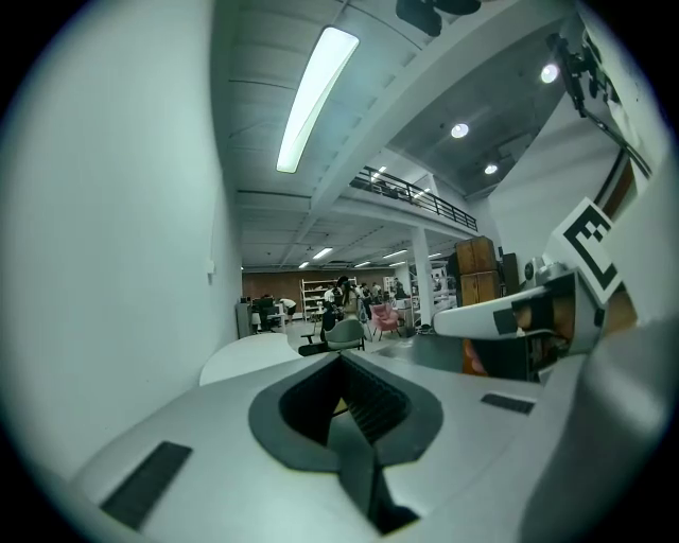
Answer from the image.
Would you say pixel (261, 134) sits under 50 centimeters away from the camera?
No

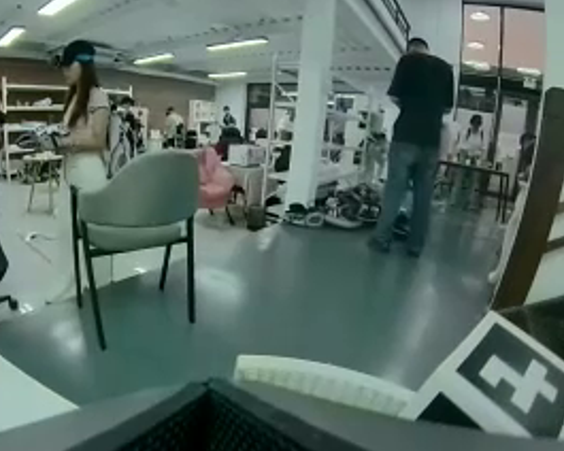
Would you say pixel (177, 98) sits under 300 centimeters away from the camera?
No

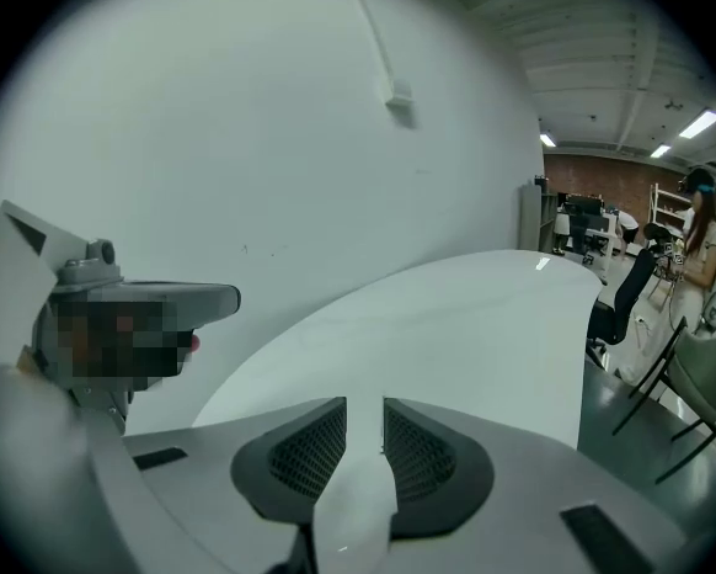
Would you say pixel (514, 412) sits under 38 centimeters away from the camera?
Yes

